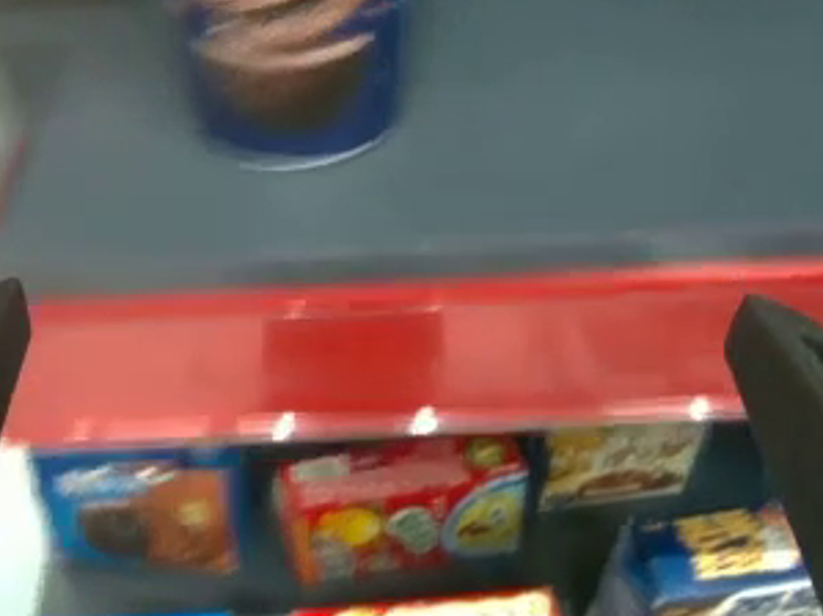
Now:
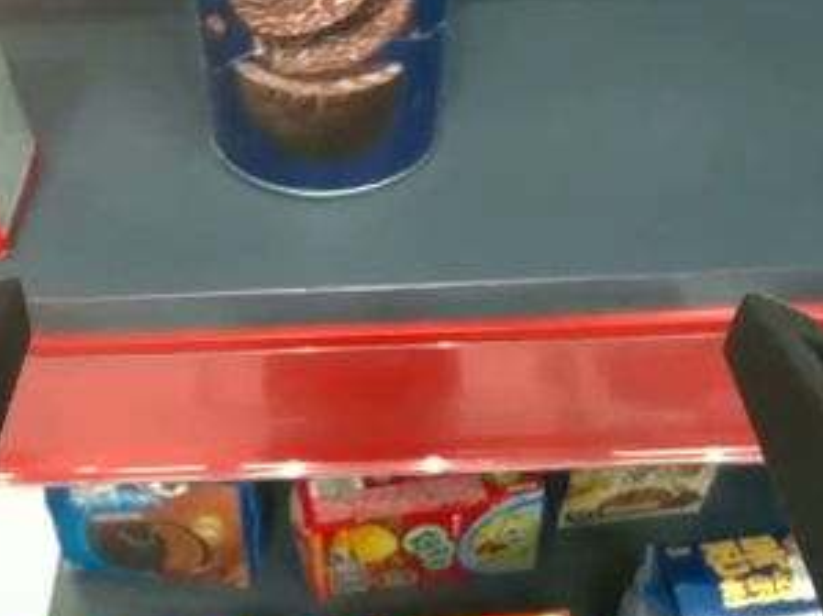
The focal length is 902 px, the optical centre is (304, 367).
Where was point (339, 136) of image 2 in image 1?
[312, 108]
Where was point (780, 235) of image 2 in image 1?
[735, 198]
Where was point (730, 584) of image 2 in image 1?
[703, 556]
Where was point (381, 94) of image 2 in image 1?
[347, 66]
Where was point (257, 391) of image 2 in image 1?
[242, 356]
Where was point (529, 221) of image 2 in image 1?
[496, 188]
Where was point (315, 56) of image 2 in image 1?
[280, 29]
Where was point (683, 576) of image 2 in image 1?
[657, 549]
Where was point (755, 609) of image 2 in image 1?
[728, 580]
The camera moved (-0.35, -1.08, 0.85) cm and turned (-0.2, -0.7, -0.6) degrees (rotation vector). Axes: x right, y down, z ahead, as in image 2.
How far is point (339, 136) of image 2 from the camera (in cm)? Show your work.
In image 1: (312, 108)
Lens distortion: small
Corrected for the turn = (312, 108) rotated by (0.2, 0.7, 0.6) degrees = (326, 105)
Shift in y = 105 − 136 = -31 px
Pixels from centre = 105 − 367 = -262 px
Depth = (focal length × move down − pixels from centre × move ahead) ÷ shift = (902 × (-1.08) − (-262) × 0.85) ÷ (-31) = (-974.16 − (-222.7)) ÷ (-31) = -751.46 ÷ (-31) = 24.2 cm
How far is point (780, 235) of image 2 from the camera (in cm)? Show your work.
In image 1: (735, 198)
Lens distortion: small
Corrected for the turn = (735, 198) rotated by (0.2, 0.7, 0.6) degrees = (751, 198)
Shift in y = 198 − 235 = -37 px
Pixels from centre = 198 − 367 = -169 px
Depth = (focal length × move down − pixels from centre × move ahead) ÷ shift = (902 × (-1.08) − (-169) × 0.85) ÷ (-37) = (-974.16 − (-143.65)) ÷ (-37) = -830.51 ÷ (-37) = 22.4 cm
